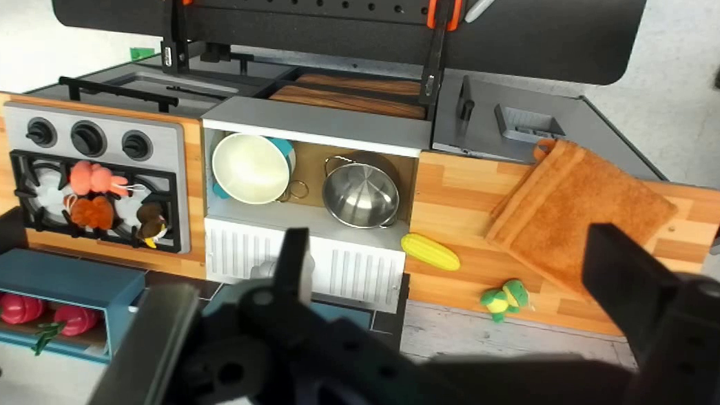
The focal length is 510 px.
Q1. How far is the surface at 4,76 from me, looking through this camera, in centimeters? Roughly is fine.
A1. Around 139 cm.

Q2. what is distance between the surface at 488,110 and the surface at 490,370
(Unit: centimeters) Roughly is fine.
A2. Estimated: 85 cm.

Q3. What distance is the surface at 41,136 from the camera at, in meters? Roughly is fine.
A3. It's 0.78 m away.

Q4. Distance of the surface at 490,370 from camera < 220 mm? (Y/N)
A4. Y

